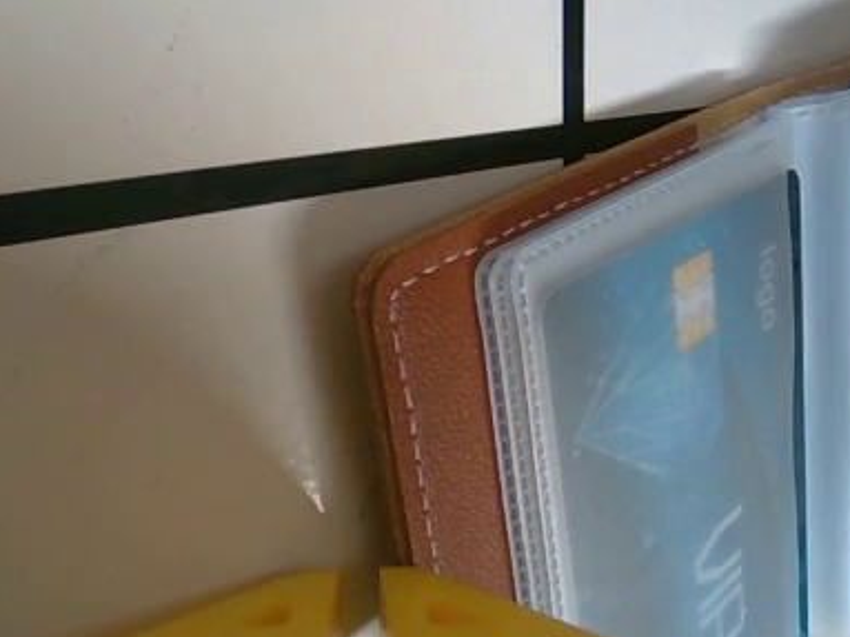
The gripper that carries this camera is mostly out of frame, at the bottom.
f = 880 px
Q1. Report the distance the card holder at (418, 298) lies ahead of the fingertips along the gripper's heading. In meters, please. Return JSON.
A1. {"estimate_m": 0.005}

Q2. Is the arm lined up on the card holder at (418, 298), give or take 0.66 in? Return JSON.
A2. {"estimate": false}

